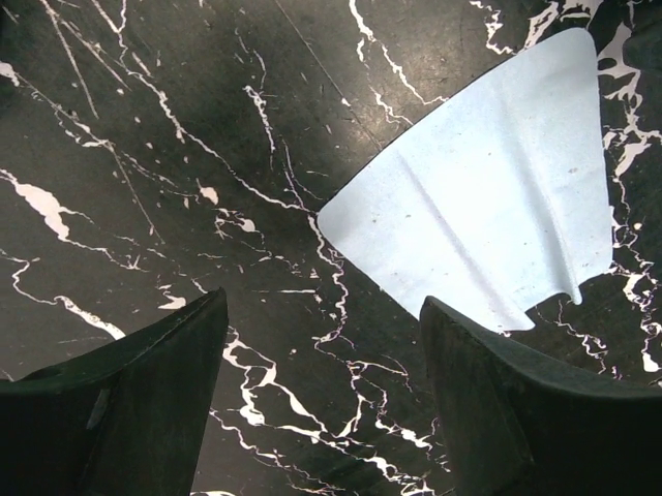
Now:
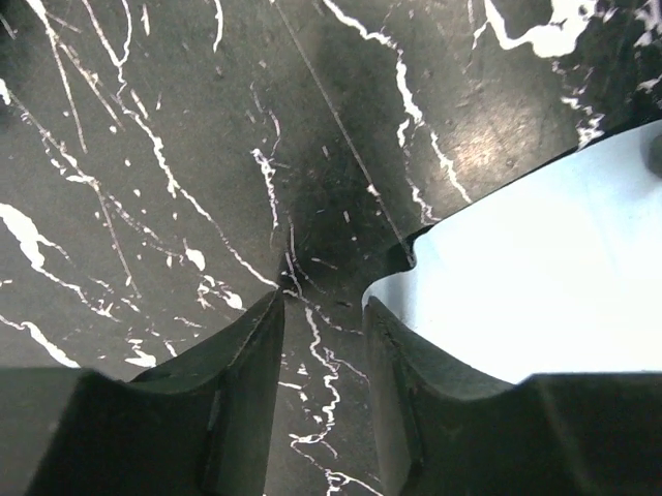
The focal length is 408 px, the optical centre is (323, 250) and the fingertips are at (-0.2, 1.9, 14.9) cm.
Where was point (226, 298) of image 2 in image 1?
[240, 224]
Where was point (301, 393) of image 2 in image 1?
[316, 295]
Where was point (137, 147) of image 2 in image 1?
[144, 103]
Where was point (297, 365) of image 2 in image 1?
[309, 270]
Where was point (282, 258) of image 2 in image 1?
[283, 177]
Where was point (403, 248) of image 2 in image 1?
[377, 146]
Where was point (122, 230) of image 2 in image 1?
[140, 184]
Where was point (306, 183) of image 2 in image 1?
[293, 106]
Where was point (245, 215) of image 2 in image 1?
[246, 145]
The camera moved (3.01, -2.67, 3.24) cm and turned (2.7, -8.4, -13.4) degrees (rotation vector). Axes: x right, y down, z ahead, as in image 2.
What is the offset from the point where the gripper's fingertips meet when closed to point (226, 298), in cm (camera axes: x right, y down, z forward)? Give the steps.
In image 1: (240, 224)
Lens distortion: small
With the camera's turn undone = (240, 224) rotated by (-2.7, 8.4, 13.4) degrees = (306, 232)
Disparity in x = 306 - 226 = 80 px
Pixels from centre = 306 - 323 = -17 px
Depth = (focal length * move right - pixels from centre * move ahead) / disparity = (408 * 3.01 - (-17) * 3.24) / 80 = (1228.08 - (-55.08)) / 80 = 1283.16 / 80 = 16.0 cm
Right of the camera = (x - centre x) * depth / focal length = (226 - 323) * 16.0 / 408 = -3.8 cm
Down from the camera = (y - centre y) * depth / focal length = (298 - 250) * 16.0 / 408 = 1.9 cm
Offset = (right, down, depth) - fingertips = (-3.8, 1.9, 16.0) - (-0.2, 1.9, 14.9) = (-3.6, 0.0, 1.1) cm
Between the fingers? maybe
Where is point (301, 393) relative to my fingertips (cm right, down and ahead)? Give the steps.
In image 1: (316, 295)
Lens distortion: small
With the camera's turn undone = (316, 295) rotated by (-2.7, 8.4, 13.4) degrees = (363, 319)
Disparity in y = 319 - 393 = -74 px
Pixels from centre = 319 - 250 = 69 px
Depth = (focal length * move down - pixels from centre * move ahead) / disparity = (408 * (-2.67) - 69 * 3.24) / (-74) = (-1089.36 - 223.56) / (-74) = -1312.92 / (-74) = 17.7 cm
Right of the camera = (x - centre x) * depth / focal length = (301 - 323) * 17.7 / 408 = -1.0 cm
Down from the camera = (y - centre y) * depth / focal length = (393 - 250) * 17.7 / 408 = 6.2 cm
Offset = (right, down, depth) - fingertips = (-1.0, 6.2, 17.7) - (-0.2, 1.9, 14.9) = (-0.8, 4.3, 2.8) cm
Between the fingers? no
